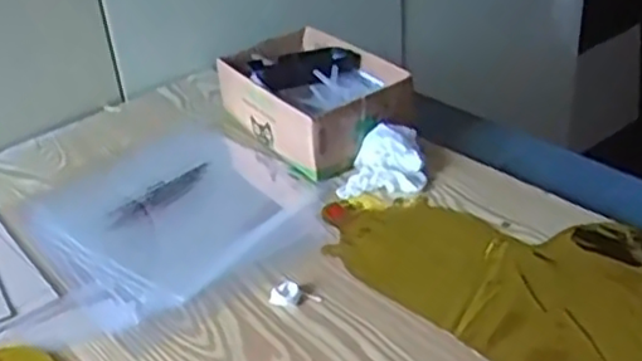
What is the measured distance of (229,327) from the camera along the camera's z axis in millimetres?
586

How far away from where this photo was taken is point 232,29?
147.4cm

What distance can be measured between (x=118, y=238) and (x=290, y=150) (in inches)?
7.32

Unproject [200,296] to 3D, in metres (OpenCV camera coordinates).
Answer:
(-0.096, 0.092, 0.616)

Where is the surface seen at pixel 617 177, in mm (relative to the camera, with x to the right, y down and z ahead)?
(288, -3, 769)

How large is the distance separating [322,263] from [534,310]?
0.167 m

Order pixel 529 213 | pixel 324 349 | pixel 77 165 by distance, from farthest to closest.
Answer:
pixel 77 165 → pixel 529 213 → pixel 324 349

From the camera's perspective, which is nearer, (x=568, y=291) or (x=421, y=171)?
(x=568, y=291)

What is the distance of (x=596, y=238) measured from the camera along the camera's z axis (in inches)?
25.75

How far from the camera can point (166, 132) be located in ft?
2.802

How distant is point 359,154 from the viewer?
75.4 cm

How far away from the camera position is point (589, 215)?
0.682 metres

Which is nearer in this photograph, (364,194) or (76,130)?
(364,194)

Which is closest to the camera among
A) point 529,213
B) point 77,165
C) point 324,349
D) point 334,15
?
point 324,349

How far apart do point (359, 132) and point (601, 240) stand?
0.777 feet

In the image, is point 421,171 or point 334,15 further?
point 334,15

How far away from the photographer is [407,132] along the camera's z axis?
75.2cm

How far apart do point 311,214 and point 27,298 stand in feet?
0.837

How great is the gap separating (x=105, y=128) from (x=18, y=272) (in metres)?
0.254

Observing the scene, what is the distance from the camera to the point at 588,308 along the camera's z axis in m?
0.576

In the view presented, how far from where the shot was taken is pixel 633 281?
1.983ft

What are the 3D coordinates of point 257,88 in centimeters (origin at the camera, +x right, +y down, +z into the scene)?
(-6.3, -9.1, 76.3)

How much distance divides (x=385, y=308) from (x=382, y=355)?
45 mm
